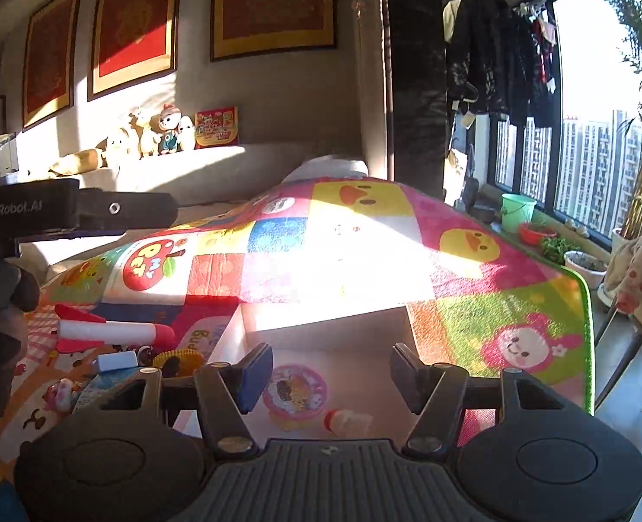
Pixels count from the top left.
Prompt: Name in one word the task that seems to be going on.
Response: Tidying

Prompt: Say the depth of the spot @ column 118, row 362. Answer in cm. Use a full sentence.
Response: The spot @ column 118, row 362 appears at a camera distance of 29.1 centimeters.

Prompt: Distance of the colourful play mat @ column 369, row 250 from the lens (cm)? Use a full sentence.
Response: The colourful play mat @ column 369, row 250 has a depth from the camera of 53.0 centimeters.

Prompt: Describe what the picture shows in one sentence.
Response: A black gripper is held over an open white box and some small toys on a colourful cartoon-patterned cover in a sunlit room, with plush toys along the back and tall buildings outside the window.

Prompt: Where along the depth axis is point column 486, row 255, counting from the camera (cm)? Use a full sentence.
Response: In camera coordinates, point column 486, row 255 has a depth of 51.3 centimeters.

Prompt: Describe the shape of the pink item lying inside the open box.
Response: It is round, like a disc.

